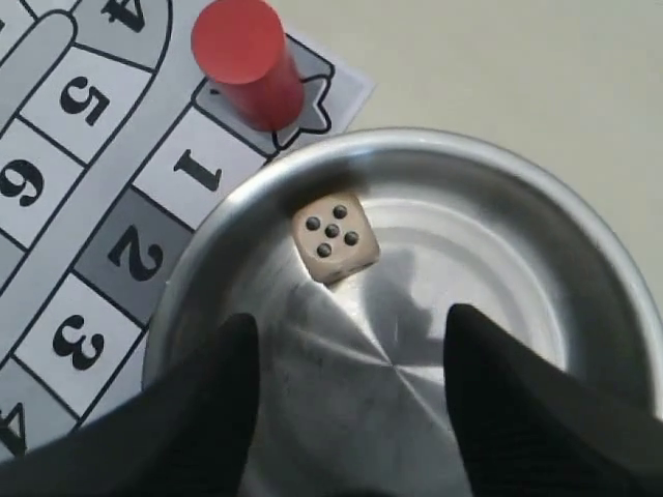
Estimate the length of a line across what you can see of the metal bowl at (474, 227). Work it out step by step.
True span ≈ 17.3 cm
Opposite edges: (155, 314), (655, 311)
Span in pixels = sqrt((655 - 155)^2 + (314 - 311)^2) = 500 px
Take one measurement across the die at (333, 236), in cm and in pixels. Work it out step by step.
True span ≈ 2.9 cm
Opposite edges: (299, 252), (367, 222)
Span in pixels = sqrt((367 - 299)^2 + (252 - 222)^2) = 74 px
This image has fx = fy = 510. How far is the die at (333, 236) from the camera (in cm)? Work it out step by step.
Distance = focal length * true span / span in pixels = 510 * 2.9 / 74 = 20.0 cm
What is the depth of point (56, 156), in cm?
24.0
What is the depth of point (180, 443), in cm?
6.7
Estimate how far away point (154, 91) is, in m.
0.242
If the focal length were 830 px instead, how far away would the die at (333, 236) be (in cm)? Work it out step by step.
Distance = focal length * true span / span in pixels = 830 * 2.9 / 74 = 32.5 cm
